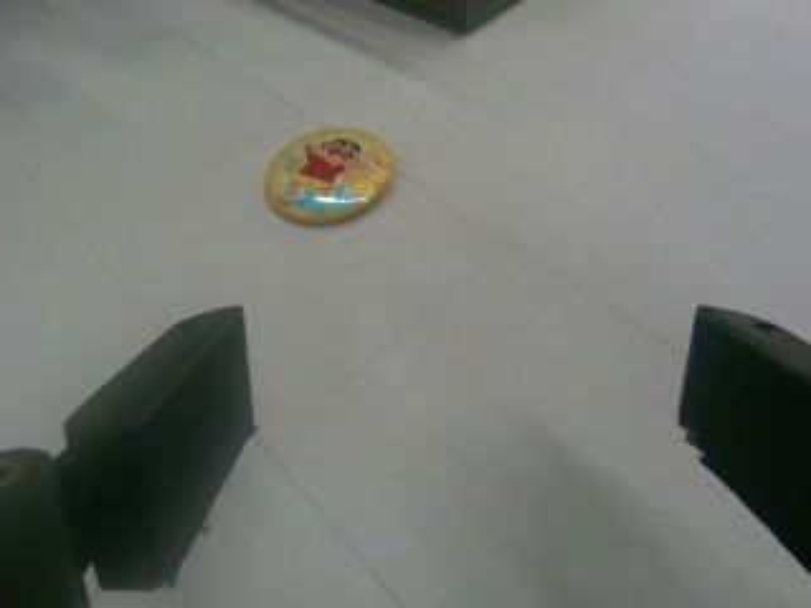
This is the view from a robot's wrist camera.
**Question:** What's the depth of the round cartoon badge in this frame? [mm]
**Answer:** 184 mm

**Question:** For my lab report, what is the width of the round cartoon badge? [mm]
**Answer:** 43 mm

